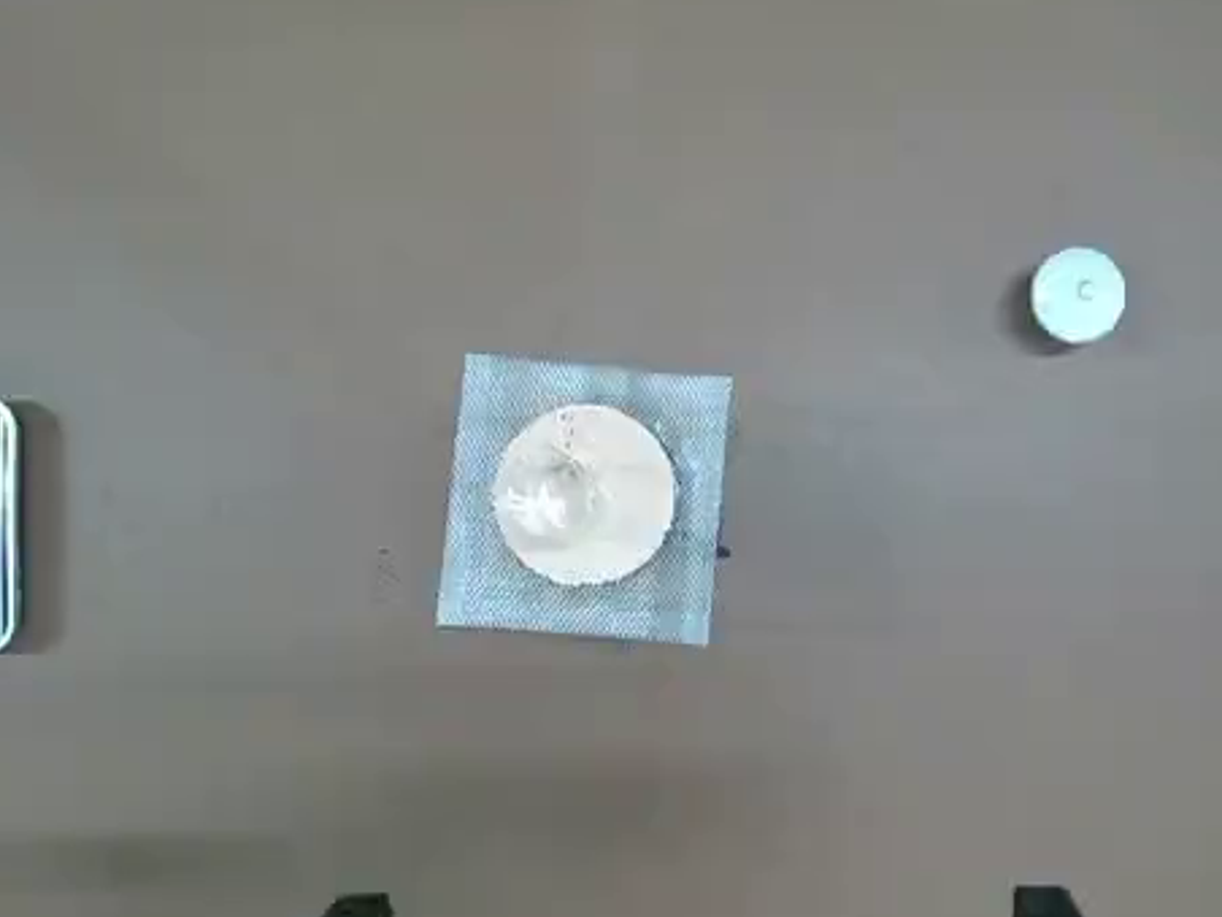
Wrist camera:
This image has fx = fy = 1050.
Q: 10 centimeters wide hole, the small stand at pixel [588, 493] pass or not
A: yes
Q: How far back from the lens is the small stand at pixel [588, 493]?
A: 480 millimeters
